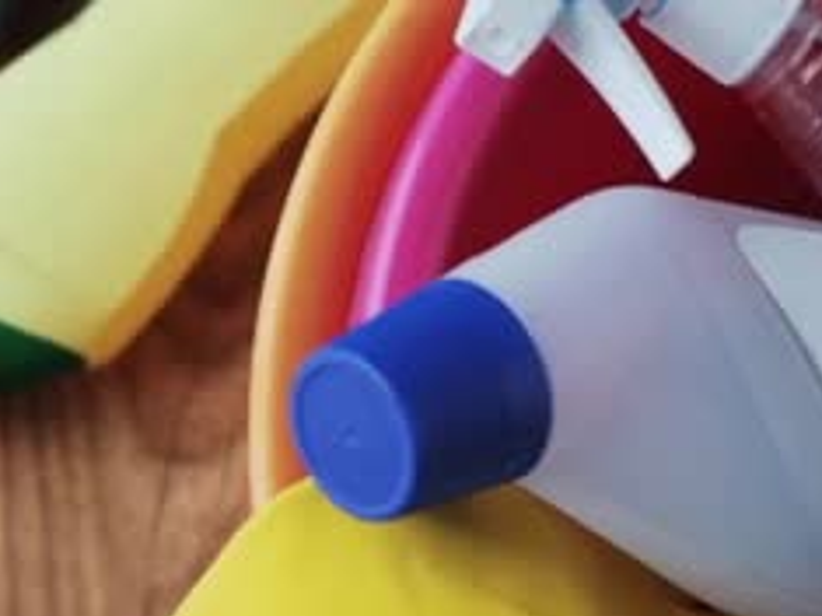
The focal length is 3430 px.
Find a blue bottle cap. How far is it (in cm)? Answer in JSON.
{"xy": [424, 404], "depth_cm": 57.4}
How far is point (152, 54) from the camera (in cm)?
75.7
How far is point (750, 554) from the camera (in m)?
0.63
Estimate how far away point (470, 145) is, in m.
0.64
